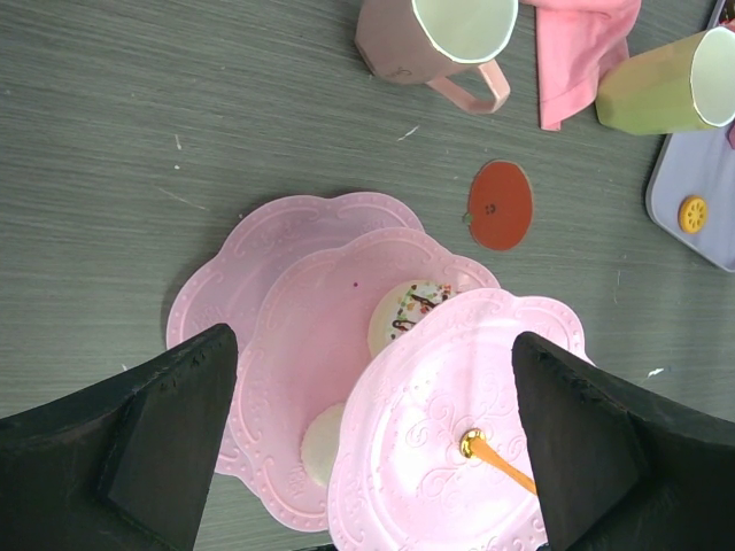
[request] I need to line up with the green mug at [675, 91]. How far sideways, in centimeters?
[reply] 26 right
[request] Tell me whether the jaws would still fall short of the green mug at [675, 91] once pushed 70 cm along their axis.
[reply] Nope
